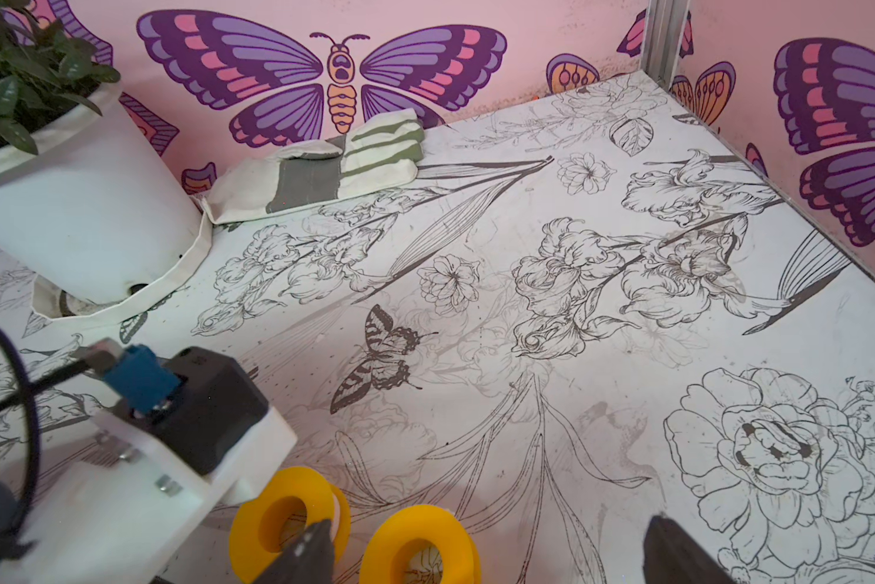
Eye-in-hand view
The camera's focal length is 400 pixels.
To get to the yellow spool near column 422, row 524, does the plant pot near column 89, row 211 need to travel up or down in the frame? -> down
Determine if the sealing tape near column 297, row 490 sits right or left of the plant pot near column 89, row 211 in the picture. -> right
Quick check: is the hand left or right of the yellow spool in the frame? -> right
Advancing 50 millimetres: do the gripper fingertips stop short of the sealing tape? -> yes
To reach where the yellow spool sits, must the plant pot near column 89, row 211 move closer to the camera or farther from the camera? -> closer
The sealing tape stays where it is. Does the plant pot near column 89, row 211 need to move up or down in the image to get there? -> down
